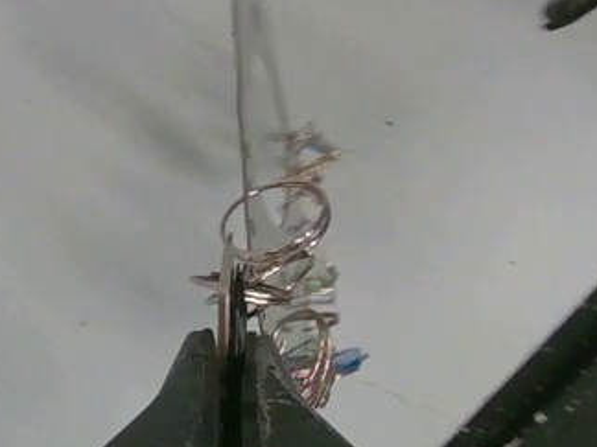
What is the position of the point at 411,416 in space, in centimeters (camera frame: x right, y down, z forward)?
(6.2, 10.8, 44.3)

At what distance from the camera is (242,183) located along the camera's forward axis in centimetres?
43.4

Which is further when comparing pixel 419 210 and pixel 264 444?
pixel 419 210

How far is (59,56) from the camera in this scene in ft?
1.416

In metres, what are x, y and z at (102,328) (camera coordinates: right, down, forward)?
(-0.112, 0.060, 0.442)

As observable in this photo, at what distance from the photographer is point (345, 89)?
430mm

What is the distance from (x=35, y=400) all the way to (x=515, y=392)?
10.63 inches

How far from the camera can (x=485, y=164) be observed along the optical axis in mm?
432

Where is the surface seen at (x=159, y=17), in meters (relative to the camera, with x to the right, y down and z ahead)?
(-0.076, -0.112, 0.429)

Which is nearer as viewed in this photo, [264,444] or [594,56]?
[264,444]

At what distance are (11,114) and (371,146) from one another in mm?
200

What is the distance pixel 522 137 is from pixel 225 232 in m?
0.165

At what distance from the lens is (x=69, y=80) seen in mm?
432

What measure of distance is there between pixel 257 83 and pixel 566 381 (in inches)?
9.17

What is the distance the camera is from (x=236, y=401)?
0.348 feet

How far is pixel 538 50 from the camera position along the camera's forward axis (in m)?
0.427

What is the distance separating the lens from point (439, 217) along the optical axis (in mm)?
434

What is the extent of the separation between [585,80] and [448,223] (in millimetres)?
102

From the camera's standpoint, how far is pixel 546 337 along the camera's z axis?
43.9 cm

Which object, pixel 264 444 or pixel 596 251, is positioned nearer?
pixel 264 444

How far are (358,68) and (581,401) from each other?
0.709ft
